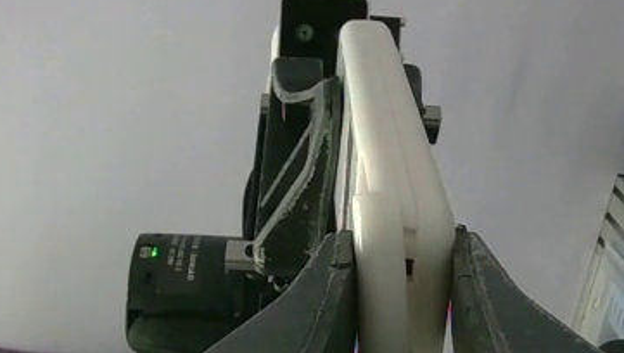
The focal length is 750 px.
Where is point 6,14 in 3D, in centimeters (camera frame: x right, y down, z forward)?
(-25.2, -13.6, 65.9)

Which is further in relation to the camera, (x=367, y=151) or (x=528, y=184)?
(x=528, y=184)

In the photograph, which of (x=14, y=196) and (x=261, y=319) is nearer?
(x=261, y=319)

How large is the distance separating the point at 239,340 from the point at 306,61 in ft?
0.773

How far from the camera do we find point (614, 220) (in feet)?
2.401

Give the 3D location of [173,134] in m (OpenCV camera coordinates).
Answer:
(-0.124, -0.039, 0.709)

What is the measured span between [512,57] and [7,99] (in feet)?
1.488

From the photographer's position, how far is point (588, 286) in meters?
0.782

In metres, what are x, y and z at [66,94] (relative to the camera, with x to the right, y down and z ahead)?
(-0.213, -0.073, 0.691)

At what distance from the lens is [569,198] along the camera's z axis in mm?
749

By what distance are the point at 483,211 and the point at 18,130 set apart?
0.444 m

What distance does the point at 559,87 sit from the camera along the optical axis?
27.38 inches

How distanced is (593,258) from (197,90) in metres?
0.444

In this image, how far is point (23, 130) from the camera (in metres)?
0.705

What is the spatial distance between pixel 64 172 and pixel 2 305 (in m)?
0.165

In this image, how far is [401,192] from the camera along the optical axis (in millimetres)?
139

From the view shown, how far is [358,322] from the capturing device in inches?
5.12

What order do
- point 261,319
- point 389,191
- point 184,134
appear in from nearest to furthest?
point 261,319
point 389,191
point 184,134

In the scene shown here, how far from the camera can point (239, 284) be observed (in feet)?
1.142

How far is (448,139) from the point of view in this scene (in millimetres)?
717

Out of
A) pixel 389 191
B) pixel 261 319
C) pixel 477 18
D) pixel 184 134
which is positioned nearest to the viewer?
pixel 261 319

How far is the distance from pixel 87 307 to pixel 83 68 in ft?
0.825

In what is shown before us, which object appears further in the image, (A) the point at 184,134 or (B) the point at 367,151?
(A) the point at 184,134
